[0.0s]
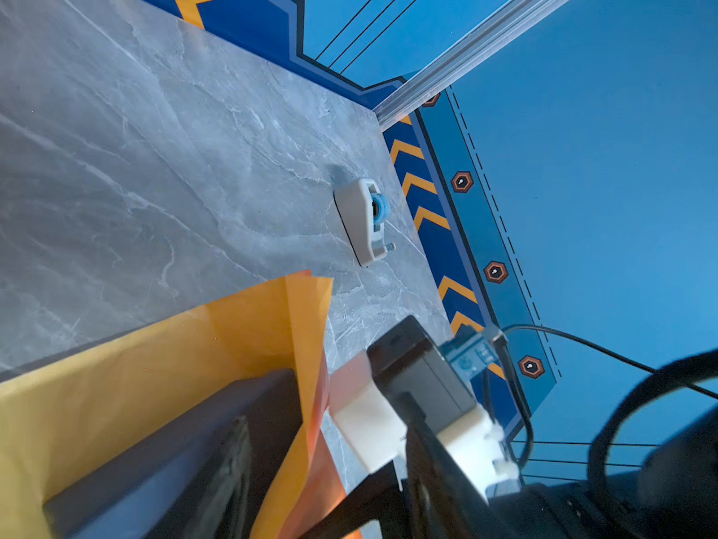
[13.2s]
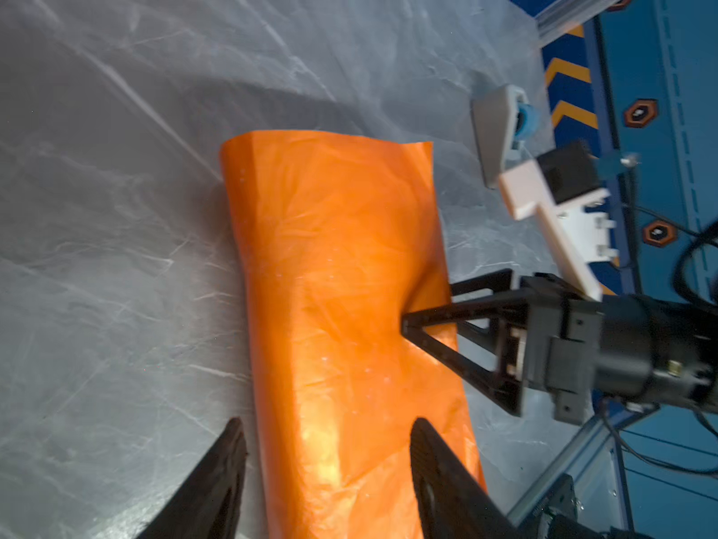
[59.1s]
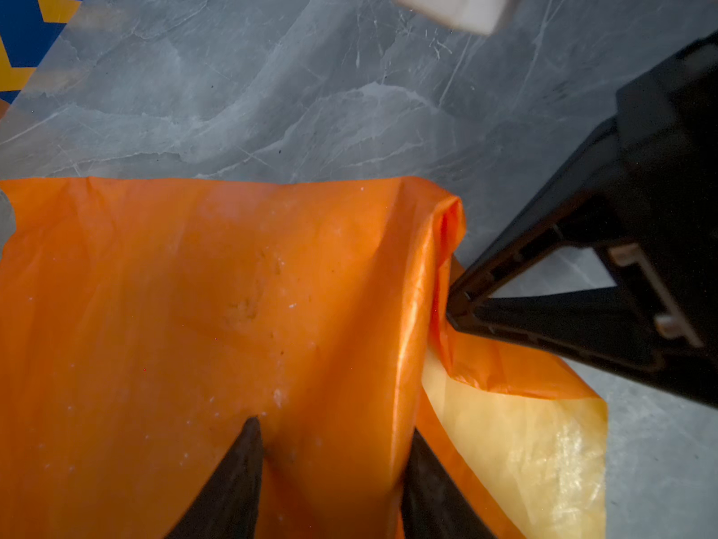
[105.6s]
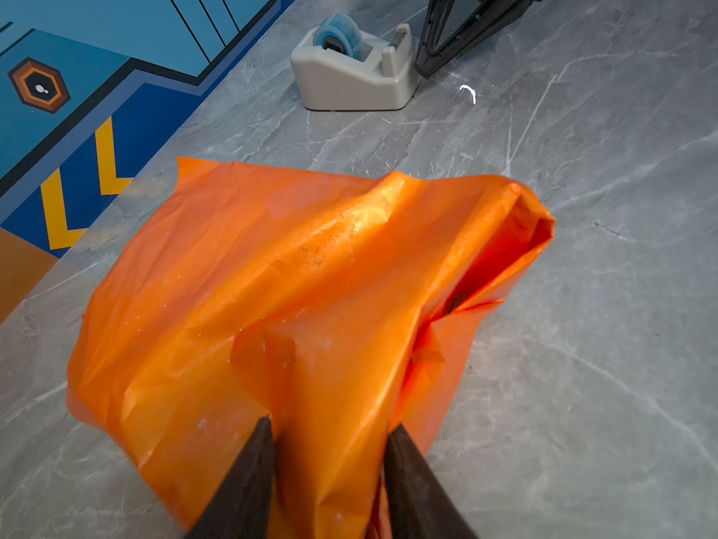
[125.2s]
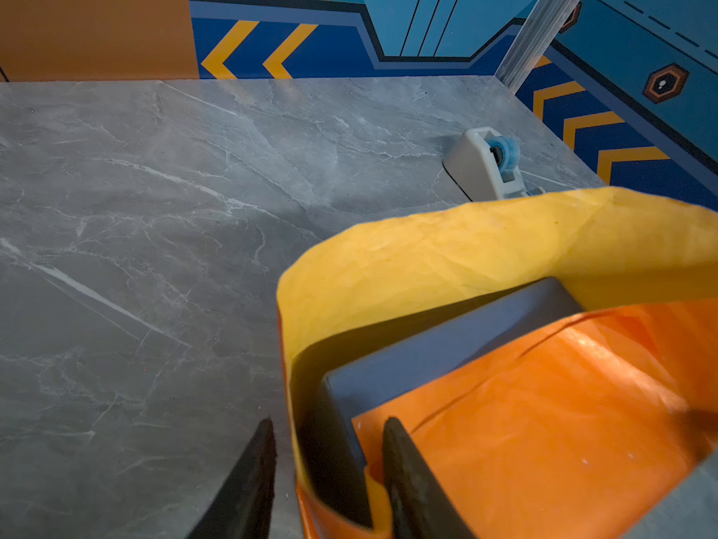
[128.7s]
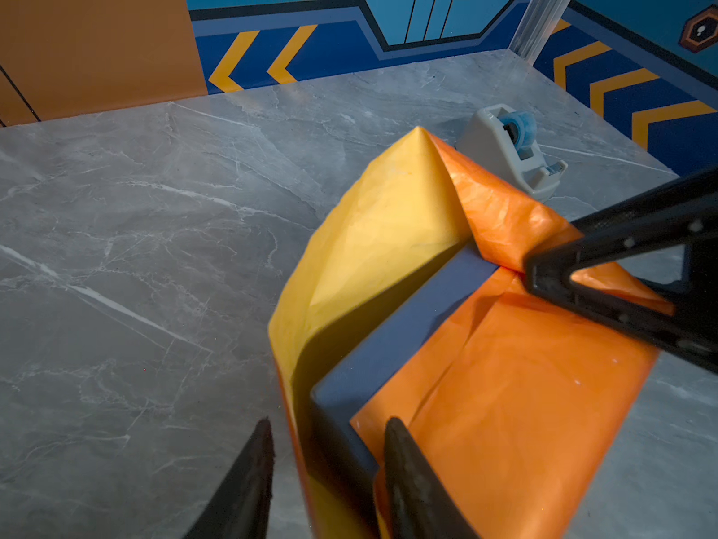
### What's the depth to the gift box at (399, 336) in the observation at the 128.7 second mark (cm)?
11.8 cm

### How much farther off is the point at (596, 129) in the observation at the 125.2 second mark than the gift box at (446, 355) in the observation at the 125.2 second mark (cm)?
43.7 cm

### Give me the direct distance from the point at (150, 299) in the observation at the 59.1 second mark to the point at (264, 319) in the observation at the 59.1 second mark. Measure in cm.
4.6 cm

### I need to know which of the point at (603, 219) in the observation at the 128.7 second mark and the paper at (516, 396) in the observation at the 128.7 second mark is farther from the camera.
The point at (603, 219) in the observation at the 128.7 second mark

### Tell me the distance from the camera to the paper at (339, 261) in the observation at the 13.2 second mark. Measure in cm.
18.6 cm

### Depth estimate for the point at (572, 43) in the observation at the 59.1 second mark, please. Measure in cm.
17.8 cm

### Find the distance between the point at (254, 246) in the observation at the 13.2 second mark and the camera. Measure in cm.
16.4 cm

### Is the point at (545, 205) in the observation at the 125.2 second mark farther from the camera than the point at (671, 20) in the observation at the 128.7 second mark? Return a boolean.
False

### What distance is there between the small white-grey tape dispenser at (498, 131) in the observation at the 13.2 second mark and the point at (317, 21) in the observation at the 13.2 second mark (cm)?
26.5 cm

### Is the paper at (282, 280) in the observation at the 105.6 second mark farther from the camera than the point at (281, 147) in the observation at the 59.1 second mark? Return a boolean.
False

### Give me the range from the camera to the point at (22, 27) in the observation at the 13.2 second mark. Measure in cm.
15.1 cm

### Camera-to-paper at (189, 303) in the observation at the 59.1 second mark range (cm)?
10.2 cm

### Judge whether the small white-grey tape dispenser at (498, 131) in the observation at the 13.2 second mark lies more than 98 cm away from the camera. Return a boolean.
False

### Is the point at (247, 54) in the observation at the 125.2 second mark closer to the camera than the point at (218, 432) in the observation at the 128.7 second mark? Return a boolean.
False

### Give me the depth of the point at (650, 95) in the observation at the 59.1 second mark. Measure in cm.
8.4 cm

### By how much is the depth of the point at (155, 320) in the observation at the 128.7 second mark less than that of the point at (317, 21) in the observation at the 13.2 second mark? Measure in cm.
5.4 cm

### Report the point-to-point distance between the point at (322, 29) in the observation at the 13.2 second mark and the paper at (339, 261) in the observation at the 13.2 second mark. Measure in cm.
23.3 cm

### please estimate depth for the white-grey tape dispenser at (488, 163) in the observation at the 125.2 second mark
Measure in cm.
36.4 cm

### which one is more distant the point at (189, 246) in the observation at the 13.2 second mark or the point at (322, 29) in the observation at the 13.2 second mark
The point at (322, 29) in the observation at the 13.2 second mark

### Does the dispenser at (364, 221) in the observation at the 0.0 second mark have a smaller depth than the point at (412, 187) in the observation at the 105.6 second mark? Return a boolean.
False

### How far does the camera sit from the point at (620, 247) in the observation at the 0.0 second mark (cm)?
59.1 cm

